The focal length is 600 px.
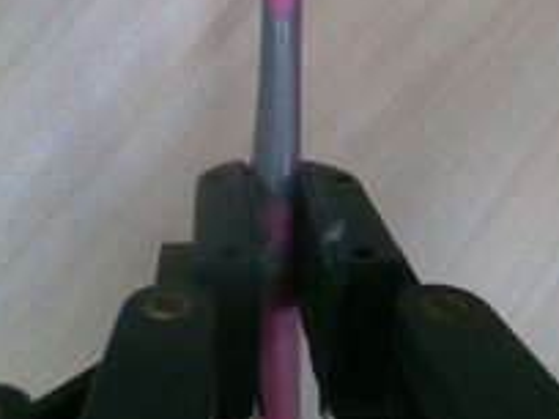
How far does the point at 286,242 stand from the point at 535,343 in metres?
0.10

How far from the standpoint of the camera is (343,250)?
0.08 metres

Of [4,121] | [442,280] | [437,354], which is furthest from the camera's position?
[442,280]

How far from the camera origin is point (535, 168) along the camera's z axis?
0.17m

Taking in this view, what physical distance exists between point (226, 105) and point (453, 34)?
0.07 m

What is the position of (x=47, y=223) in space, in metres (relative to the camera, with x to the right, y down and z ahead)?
(-0.054, 0.003, 0.135)

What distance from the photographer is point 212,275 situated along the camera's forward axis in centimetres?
7.7

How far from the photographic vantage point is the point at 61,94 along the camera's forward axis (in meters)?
0.14

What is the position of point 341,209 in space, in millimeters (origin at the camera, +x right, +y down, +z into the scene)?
(9, 0, 89)

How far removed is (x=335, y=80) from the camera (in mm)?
157

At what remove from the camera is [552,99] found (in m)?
0.18

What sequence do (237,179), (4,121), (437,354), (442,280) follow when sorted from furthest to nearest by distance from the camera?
(442,280) > (4,121) > (237,179) > (437,354)

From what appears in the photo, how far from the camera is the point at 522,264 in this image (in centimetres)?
17.1

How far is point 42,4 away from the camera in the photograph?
5.36 inches

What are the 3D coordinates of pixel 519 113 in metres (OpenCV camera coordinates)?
(0.067, -0.027, 0.173)

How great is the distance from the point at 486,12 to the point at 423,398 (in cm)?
13.6

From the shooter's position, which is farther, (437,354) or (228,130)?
(228,130)

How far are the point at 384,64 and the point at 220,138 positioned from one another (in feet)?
0.16

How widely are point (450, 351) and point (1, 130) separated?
0.364 ft

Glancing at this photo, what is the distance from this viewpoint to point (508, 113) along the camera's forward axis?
17.2 cm

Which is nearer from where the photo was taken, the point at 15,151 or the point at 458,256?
the point at 15,151

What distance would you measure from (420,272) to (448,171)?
0.03 m

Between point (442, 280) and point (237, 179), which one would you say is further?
point (442, 280)
